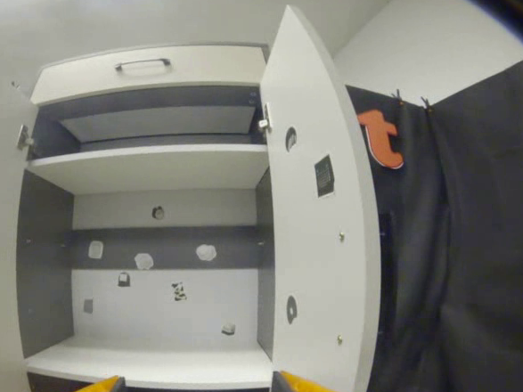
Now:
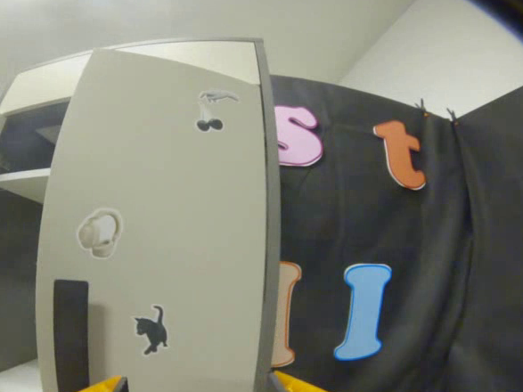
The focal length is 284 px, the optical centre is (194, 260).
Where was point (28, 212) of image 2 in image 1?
[58, 198]
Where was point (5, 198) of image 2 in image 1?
[39, 183]
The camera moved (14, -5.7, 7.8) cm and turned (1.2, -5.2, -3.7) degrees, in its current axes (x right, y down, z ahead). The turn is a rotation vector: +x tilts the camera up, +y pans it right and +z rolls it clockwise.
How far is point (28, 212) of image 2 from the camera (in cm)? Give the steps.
Match in image 1: (58, 198)
Lens distortion: too large to triangulate
Estimated depth: about 63.3 cm
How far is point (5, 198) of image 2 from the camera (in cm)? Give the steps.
Match in image 1: (39, 183)
Lens distortion: too large to triangulate
Estimated depth: about 54.6 cm
